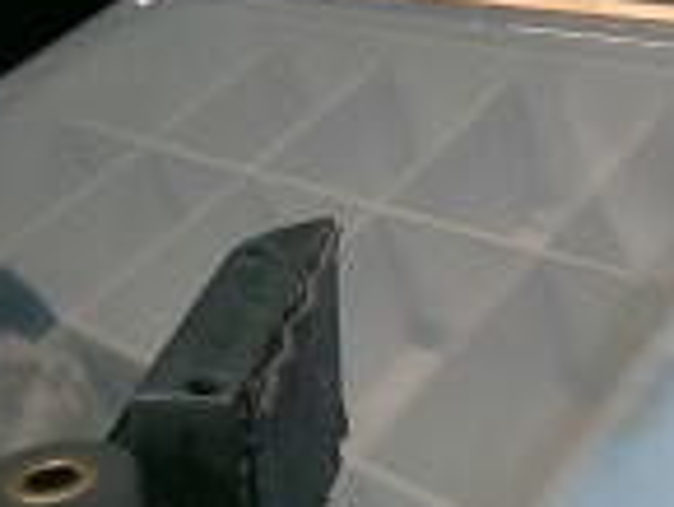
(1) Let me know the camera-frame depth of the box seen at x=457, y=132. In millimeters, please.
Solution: 336 millimeters
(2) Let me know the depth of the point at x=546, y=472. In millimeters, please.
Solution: 188 millimeters
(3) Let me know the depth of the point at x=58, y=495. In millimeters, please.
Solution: 69 millimeters
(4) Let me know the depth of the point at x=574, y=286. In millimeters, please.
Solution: 263 millimeters
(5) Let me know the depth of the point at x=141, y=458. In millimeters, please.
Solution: 74 millimeters
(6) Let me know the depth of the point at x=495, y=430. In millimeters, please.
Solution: 236 millimeters
